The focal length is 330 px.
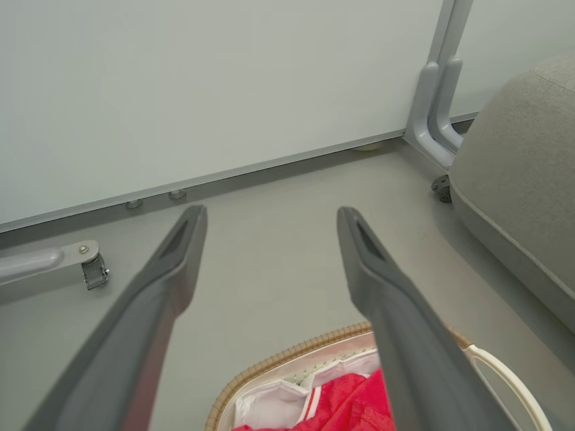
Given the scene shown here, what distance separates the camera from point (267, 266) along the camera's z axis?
0.639 metres

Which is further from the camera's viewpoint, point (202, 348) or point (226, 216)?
point (226, 216)

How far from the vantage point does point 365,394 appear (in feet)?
1.236

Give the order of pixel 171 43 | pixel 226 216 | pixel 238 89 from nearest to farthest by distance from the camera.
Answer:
pixel 171 43, pixel 238 89, pixel 226 216

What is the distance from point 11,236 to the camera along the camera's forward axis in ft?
2.257

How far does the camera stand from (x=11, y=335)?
527mm

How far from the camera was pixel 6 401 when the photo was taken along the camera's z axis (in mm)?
448

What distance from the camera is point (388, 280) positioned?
8.8cm

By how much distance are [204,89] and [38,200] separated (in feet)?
1.308

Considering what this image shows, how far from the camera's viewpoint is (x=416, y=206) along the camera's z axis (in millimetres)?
754

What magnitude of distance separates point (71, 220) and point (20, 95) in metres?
0.333

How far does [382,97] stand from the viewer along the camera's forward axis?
74.3 cm

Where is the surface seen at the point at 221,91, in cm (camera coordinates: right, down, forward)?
(-12.1, -23.1, 59.7)

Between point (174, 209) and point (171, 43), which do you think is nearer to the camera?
point (171, 43)

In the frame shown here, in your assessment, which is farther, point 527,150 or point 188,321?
point 188,321

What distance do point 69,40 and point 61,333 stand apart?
48.4 centimetres

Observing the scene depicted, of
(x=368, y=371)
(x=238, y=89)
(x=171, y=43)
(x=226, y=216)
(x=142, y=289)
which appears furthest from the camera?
(x=226, y=216)

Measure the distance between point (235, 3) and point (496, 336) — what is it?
681 millimetres

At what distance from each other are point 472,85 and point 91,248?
94.0 cm

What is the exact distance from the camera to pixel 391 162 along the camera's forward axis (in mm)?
871

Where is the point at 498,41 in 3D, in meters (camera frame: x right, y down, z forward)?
(0.484, -0.399, 0.762)

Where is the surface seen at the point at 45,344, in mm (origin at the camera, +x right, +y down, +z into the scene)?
(-419, 224, 516)

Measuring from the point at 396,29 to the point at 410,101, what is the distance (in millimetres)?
180
